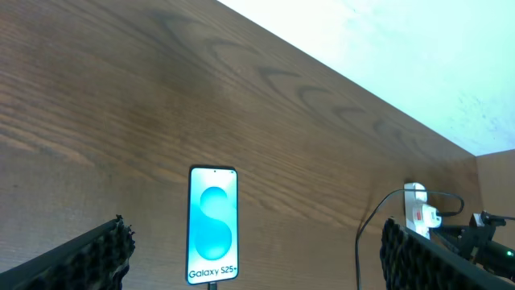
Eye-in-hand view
[request] Left or right of the gripper: the phone?
[reply] left
[request] in gripper-cam coordinates, is the phone an up move or a down move?
[reply] down
[request] What is the forward (approach-axis) distance from the jaw tips to the phone?
[reply] 0.198 meters
